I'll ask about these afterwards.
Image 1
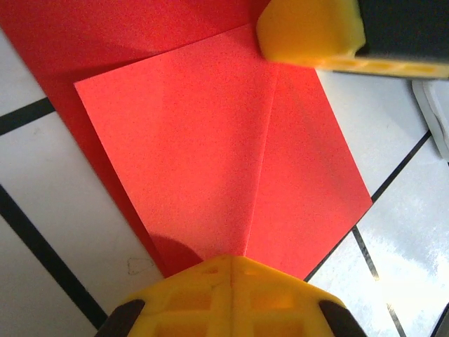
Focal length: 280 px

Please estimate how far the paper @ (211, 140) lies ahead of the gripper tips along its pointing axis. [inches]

0.7 inches

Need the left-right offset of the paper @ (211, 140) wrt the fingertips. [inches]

left by 0.2 inches

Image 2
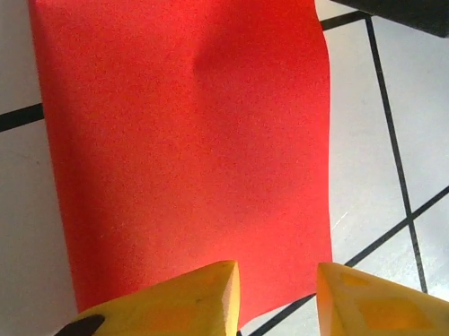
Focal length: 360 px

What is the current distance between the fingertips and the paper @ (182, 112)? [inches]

2.2 inches

